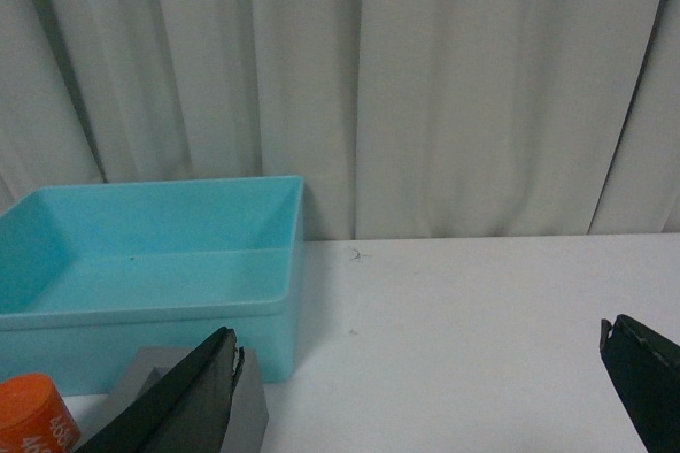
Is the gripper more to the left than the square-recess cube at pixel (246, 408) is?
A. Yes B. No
B
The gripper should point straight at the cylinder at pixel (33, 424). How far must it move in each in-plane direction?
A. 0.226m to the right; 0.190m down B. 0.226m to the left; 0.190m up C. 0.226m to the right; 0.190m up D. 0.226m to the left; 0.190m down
D
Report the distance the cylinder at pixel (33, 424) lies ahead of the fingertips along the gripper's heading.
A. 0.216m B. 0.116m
B
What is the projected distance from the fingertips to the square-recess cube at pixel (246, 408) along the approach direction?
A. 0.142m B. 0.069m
A
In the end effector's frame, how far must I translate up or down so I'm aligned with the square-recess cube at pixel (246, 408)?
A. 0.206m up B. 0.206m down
B
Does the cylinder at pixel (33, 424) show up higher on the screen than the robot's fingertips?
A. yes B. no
B
